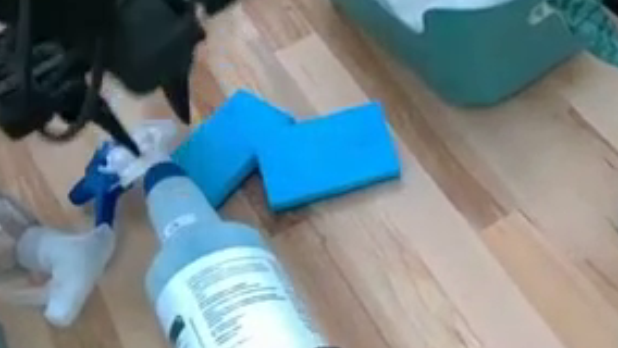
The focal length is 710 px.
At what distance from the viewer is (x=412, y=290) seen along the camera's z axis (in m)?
0.496

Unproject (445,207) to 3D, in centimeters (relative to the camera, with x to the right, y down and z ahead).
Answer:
(10.4, 2.6, 53.2)

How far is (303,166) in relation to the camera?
1.839 feet

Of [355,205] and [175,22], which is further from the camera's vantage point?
[355,205]

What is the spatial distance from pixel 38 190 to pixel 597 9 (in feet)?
1.583

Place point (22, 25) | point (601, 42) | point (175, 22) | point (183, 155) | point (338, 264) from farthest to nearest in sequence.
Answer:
point (183, 155), point (338, 264), point (175, 22), point (22, 25), point (601, 42)

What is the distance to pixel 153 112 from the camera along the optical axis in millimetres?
659

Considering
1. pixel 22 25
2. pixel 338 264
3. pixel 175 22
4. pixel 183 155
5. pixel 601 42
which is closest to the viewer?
pixel 601 42

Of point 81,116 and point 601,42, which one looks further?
point 81,116

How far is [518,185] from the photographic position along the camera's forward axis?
1.733 ft

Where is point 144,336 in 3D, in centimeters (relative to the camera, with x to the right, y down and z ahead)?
(-11.8, 11.9, 52.4)

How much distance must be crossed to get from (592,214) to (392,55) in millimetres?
237

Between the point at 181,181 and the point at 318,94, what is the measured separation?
0.170 meters

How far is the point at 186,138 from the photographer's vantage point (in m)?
0.635

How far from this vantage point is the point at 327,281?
516 millimetres

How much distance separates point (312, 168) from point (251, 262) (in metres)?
0.128

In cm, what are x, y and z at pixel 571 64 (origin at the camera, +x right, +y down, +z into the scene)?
(22.3, -9.3, 59.1)

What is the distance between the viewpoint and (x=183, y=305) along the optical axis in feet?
1.418

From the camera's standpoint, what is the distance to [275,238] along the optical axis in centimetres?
55.1

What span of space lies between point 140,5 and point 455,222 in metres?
0.259

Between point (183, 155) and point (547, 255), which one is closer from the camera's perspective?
point (547, 255)

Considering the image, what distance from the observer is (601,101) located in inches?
22.03

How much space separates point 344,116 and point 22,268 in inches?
10.49
